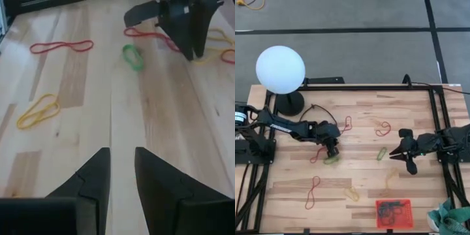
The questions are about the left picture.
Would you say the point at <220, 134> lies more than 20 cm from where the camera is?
Yes.
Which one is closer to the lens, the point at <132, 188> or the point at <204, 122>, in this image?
point at <132, 188>
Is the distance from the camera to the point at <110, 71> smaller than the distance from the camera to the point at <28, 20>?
Yes.
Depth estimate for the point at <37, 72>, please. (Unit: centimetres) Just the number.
39.9
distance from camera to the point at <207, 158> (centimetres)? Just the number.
24.1
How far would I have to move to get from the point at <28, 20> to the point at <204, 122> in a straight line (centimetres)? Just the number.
53.2
